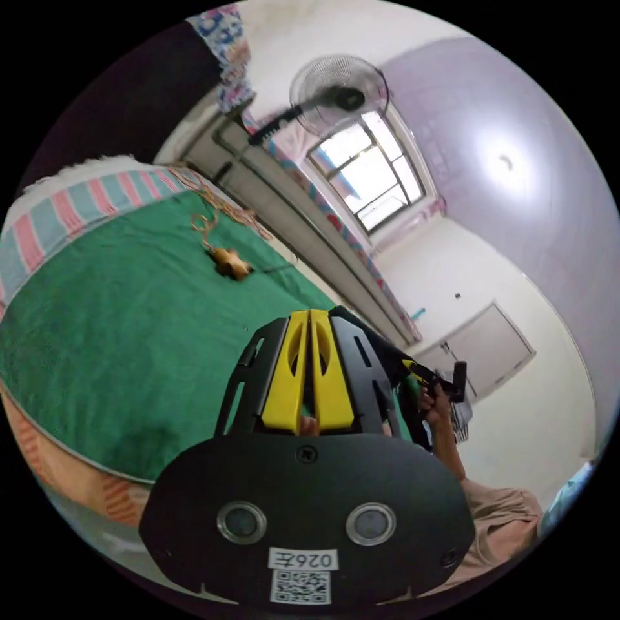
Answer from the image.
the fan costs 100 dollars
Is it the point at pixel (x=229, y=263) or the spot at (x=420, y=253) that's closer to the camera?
the point at pixel (x=229, y=263)
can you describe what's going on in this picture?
a fisheye view shows a black and yellow gripper in a bedroom, over a bed with a green cover. a small brownish item with a cord lies on the bed, and there's a fan and a bright window beyond it. someone at the right is holding what looks like another gripper.
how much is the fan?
the fan is 100 dollars.
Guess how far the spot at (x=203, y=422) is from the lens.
19.3 centimeters
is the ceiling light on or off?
it's on
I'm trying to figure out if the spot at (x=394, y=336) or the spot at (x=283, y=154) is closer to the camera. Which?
the spot at (x=283, y=154)
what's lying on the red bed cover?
the cover's green, with a small brownish item and a cord on it
